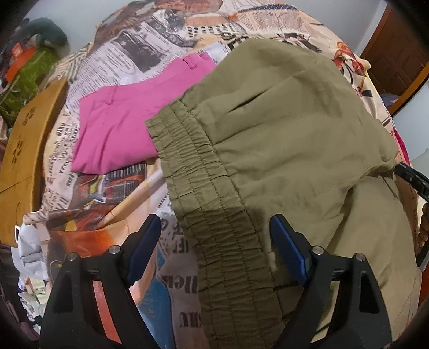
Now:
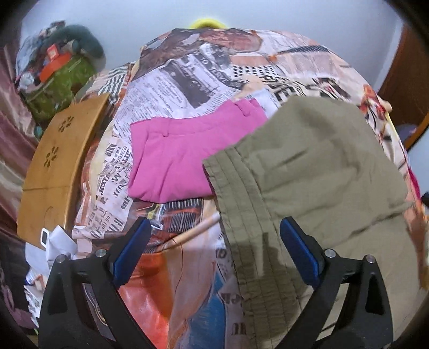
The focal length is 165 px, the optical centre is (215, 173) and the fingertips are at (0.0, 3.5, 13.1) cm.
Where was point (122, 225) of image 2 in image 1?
[67, 203]
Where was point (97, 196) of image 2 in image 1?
[47, 178]
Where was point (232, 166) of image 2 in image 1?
[177, 120]
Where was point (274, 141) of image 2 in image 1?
[226, 86]
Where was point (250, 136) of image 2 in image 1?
[197, 84]
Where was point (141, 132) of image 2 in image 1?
[87, 105]
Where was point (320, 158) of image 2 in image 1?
[286, 98]
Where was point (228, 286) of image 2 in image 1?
[168, 266]
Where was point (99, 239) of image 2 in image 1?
[46, 221]
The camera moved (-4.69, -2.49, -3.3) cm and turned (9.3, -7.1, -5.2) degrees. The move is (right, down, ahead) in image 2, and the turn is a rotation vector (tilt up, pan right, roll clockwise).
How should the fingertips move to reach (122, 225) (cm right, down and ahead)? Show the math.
In image 1: (67, 203)
Lens distortion: too large to triangulate
Depth by eye ≈ 19.5 cm
Right of the camera ≈ -13.1 cm
Down from the camera ≈ 7.3 cm
Offset = (right, down, depth) - fingertips = (-13.1, 7.3, 19.5) - (0.0, 3.5, 13.1) = (-13.1, 3.8, 6.4) cm
Would the fingertips close on that exact spot? no
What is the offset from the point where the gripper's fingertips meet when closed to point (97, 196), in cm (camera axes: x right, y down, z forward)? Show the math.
In image 1: (47, 178)
Lens distortion: too large to triangulate
Depth by eye ≈ 21.6 cm
Right of the camera ≈ -19.4 cm
Down from the camera ≈ 3.8 cm
Offset = (right, down, depth) - fingertips = (-19.4, 3.8, 21.6) - (0.0, 3.5, 13.1) = (-19.4, 0.3, 8.5) cm
Would the fingertips close on that exact spot? no
